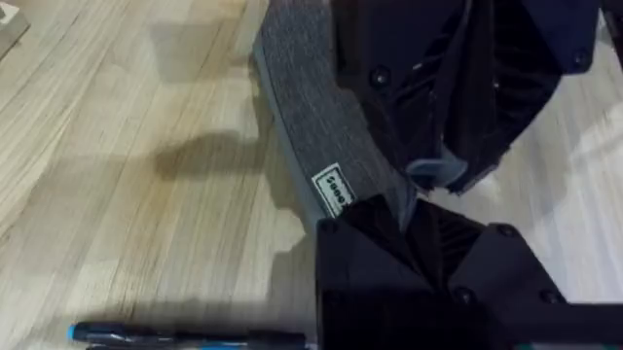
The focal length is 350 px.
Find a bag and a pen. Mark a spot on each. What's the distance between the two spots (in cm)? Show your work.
Bag: at (311, 126), depth ≈ 22.4 cm
Pen: at (185, 335), depth ≈ 20.0 cm
Difference in the image plane ≈ 14.1 cm
Depth difference = 22.4 − 20.0 = 2.4 cm
Distance = √(difference in the image plane² + depth difference²) = √(14.1² + 2.4²) = 14.3 cm
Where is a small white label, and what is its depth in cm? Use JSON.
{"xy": [334, 192], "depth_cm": 21.3}
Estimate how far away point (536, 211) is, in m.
0.300
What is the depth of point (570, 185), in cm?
32.0
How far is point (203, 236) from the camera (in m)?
0.234
